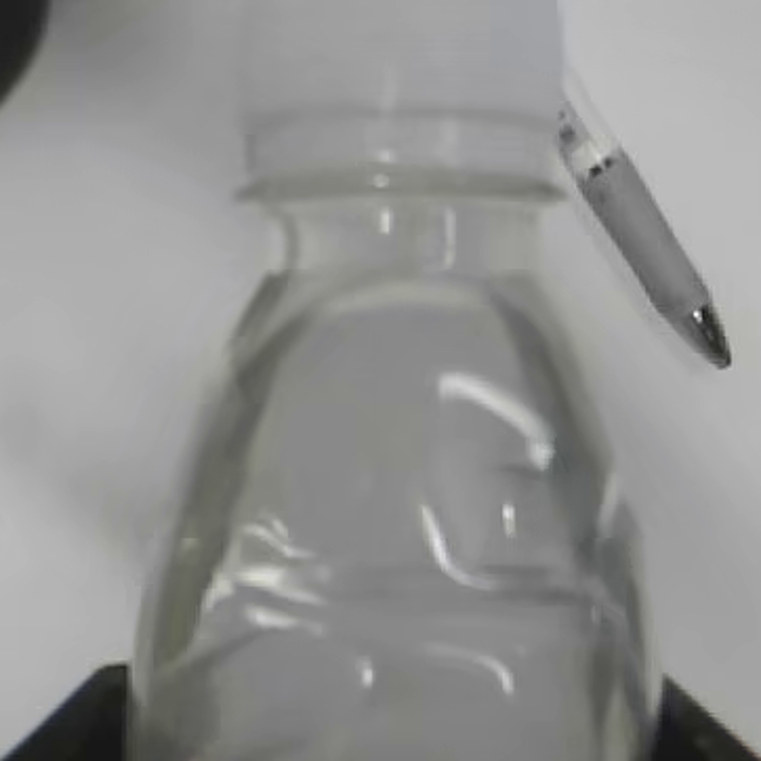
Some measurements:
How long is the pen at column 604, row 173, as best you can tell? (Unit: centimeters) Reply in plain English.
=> The span of the pen at column 604, row 173 along its longest direction is 6.9 cm.
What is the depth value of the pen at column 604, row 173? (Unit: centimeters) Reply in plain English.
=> The pen at column 604, row 173 has a depth from the camera of 22.4 cm.
